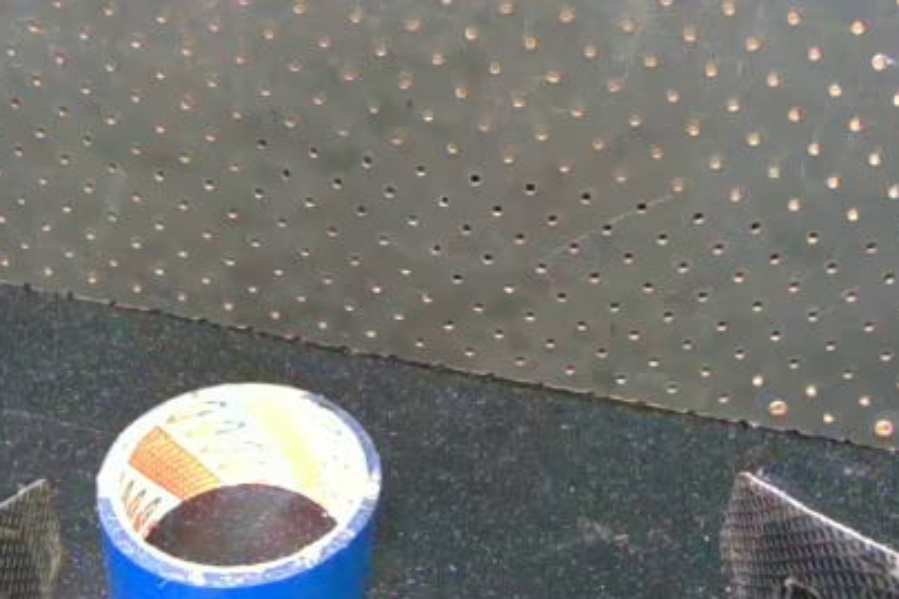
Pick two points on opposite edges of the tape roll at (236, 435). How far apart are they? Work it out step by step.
Actual span ≈ 8.2 cm
Edge pixels: (100, 520), (374, 520)
Span in pixels = 374 − 100 = 274 px
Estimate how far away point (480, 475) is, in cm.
31.5
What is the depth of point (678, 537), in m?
0.295
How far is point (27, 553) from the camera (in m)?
0.089
